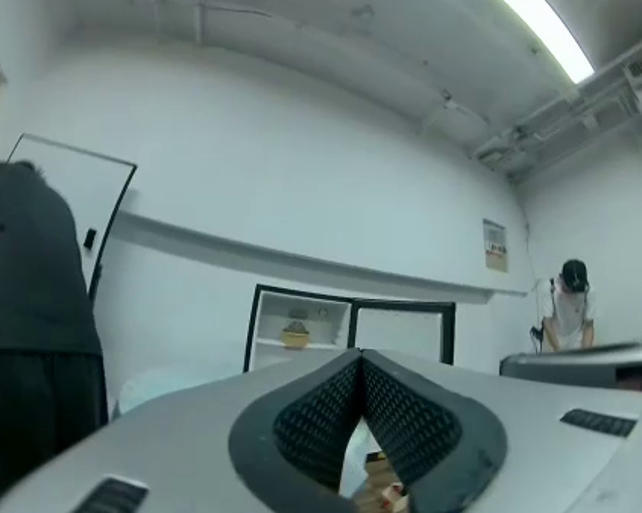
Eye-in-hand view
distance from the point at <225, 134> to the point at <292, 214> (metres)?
0.77m.
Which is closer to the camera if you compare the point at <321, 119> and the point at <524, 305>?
The point at <321, 119>.
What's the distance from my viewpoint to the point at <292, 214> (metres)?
1.51m.
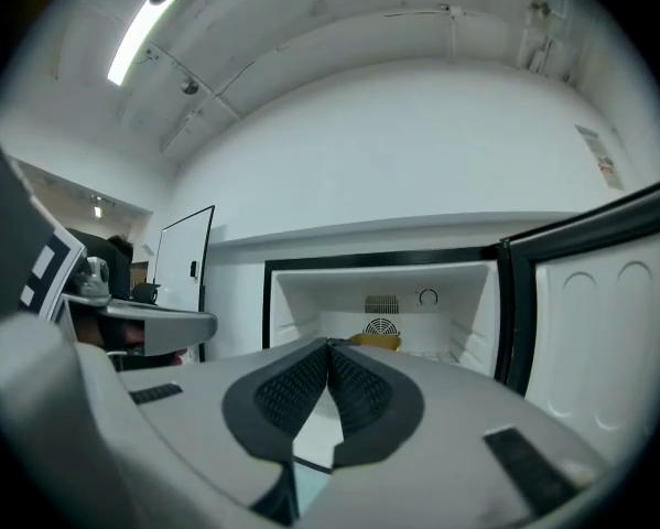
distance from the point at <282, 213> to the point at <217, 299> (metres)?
0.99m.
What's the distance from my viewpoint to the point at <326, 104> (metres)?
0.98m.
